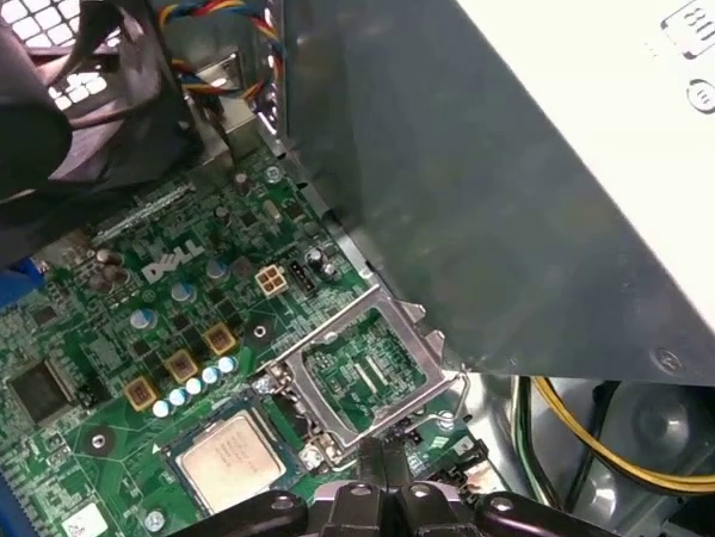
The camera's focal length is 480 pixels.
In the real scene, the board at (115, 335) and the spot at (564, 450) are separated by 8.1 in, point to point.
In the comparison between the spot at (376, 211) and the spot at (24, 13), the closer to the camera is the spot at (24, 13).
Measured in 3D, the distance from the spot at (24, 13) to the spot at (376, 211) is 4.5 in.
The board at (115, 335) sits 7.5 in from the camera.
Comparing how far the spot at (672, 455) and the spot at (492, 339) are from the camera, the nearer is the spot at (492, 339).
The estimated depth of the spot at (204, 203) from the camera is 8.2 in.
